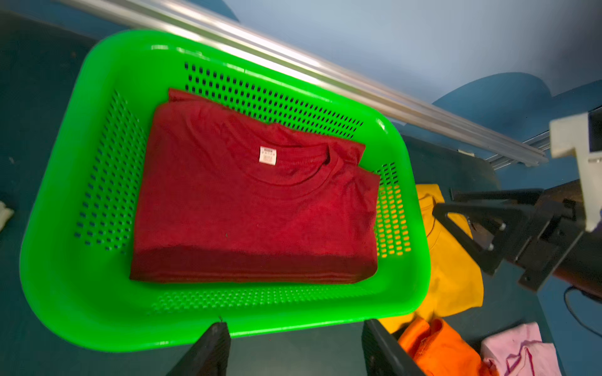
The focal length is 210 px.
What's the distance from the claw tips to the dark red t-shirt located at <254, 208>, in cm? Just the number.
17.6
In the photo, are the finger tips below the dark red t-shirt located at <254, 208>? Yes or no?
Yes
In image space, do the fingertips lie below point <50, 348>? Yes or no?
No
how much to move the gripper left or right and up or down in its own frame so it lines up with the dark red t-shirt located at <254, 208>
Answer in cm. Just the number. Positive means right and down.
[-5.4, 4.3]
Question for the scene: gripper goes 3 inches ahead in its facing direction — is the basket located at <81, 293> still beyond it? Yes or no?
No
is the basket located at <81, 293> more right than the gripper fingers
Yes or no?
No
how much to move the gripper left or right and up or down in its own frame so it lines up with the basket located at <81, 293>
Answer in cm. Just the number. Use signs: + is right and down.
[-14.6, 3.0]
